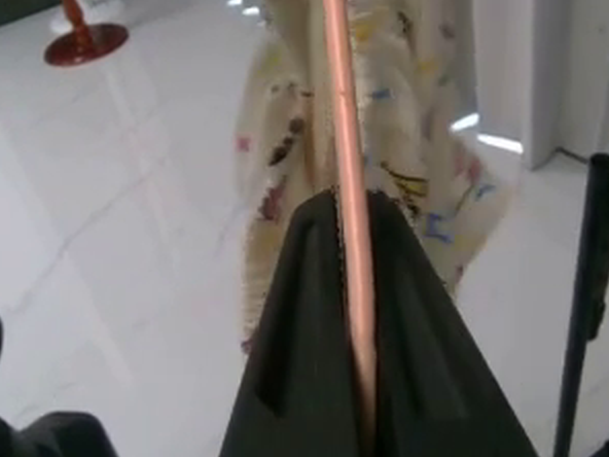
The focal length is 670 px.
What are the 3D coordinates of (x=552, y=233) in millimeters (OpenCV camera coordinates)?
(612, 13, 1667)

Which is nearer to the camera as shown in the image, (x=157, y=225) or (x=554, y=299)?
(x=554, y=299)

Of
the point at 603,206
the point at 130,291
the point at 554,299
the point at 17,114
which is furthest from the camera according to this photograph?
the point at 17,114

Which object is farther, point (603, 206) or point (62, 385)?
point (62, 385)

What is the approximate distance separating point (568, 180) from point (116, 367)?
1.27 m

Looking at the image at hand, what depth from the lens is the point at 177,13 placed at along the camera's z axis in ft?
10.10

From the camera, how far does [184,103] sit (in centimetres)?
244.5

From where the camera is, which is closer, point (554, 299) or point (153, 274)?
point (554, 299)

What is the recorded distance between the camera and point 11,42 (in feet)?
10.42

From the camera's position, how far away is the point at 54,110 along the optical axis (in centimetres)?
258.6

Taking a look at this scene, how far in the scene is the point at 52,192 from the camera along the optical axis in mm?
2157

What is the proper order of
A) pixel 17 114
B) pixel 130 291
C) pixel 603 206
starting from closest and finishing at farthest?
pixel 603 206
pixel 130 291
pixel 17 114

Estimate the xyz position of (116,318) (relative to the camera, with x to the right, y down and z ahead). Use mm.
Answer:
(-485, 229, 1693)

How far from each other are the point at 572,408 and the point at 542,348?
47.8cm

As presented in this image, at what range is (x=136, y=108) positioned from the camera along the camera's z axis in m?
2.49

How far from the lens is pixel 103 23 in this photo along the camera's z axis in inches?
121.53

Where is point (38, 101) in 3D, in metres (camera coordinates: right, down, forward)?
(-1.082, -0.513, 2.656)

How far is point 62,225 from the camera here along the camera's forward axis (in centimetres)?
202.4

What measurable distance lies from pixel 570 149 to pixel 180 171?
1171 millimetres

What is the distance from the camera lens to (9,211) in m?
2.13

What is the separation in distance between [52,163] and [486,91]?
1.46 metres

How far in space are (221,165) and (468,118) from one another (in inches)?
30.19

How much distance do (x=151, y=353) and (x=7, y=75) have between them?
1909mm
